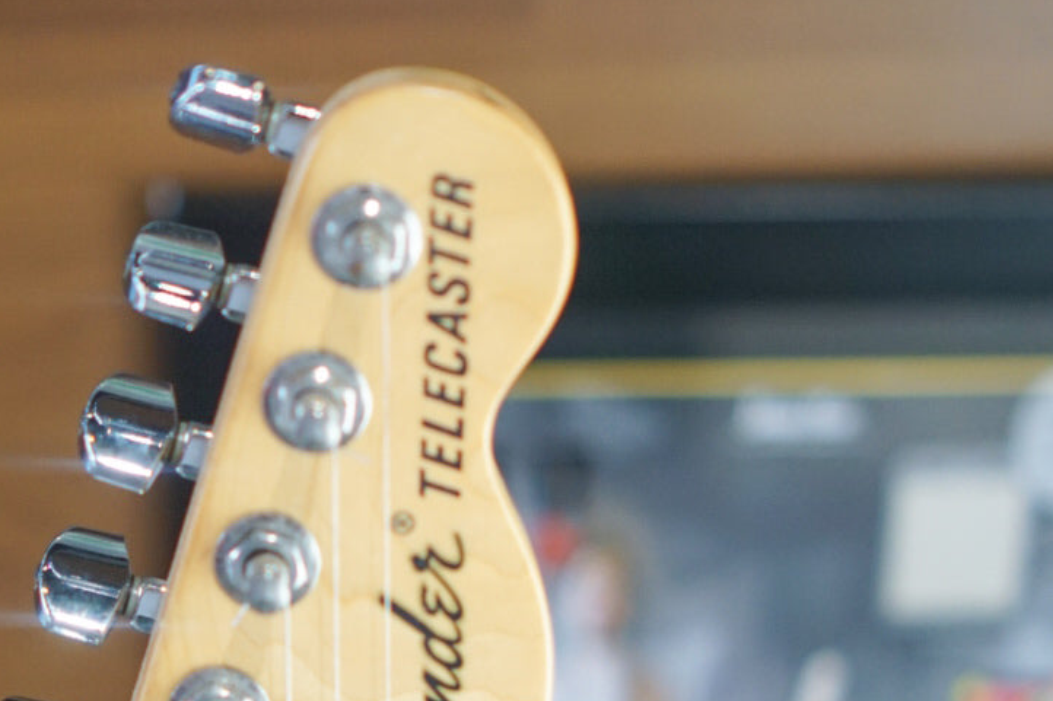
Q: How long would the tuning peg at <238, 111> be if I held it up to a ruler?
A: 1.9cm
